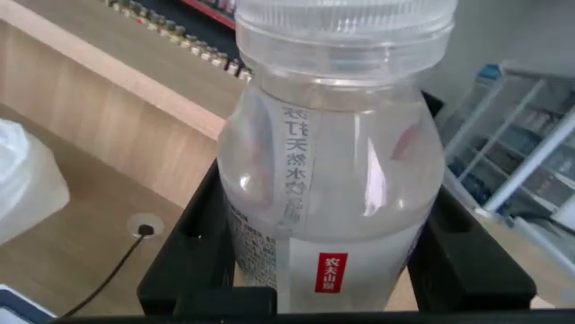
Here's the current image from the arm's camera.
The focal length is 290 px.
Say the depth of the spot at pixel (62, 103). Use millimetres. Just the number.
Answer: 524
What's the distance from my viewpoint to the spot at pixel (15, 40) in millimetres? Just the number.
Answer: 509
Is the spot at pixel (84, 206) more in the foreground than the spot at pixel (30, 256)? Return a boolean.
Answer: False
Need depth of the spot at pixel (91, 143) from the camera. Use millimetres. Just the number.
Answer: 538
For this image, determine the depth of the spot at pixel (145, 145). Use millimetres. Just the number.
Answer: 514
Give me the range from the camera to the spot at pixel (78, 164). Use millimetres. Just the number.
Answer: 511
